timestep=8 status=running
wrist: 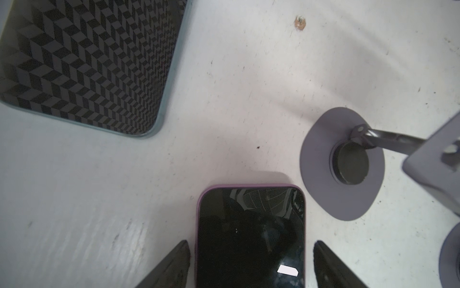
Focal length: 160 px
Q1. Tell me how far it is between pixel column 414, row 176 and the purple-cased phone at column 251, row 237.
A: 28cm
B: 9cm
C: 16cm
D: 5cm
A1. B

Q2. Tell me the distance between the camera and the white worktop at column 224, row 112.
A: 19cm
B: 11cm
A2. B

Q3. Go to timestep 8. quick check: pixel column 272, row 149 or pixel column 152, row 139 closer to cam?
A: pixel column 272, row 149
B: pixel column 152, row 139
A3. B

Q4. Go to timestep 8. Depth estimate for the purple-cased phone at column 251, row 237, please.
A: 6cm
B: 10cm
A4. B

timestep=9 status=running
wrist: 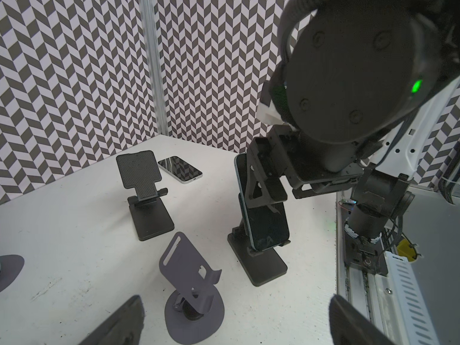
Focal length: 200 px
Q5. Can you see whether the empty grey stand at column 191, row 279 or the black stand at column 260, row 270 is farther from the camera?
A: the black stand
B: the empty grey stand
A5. A

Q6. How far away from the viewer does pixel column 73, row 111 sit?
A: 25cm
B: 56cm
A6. B

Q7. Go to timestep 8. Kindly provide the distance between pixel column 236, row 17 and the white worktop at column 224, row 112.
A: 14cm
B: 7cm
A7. B

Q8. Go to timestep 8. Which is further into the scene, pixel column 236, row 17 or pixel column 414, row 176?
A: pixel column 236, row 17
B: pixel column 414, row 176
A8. A

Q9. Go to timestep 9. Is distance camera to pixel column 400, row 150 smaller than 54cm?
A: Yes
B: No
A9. A

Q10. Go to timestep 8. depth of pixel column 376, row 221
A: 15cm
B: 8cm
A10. A

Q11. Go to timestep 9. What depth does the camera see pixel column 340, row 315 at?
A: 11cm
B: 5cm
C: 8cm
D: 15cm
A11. C

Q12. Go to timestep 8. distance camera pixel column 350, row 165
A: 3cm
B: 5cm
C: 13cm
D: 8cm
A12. C

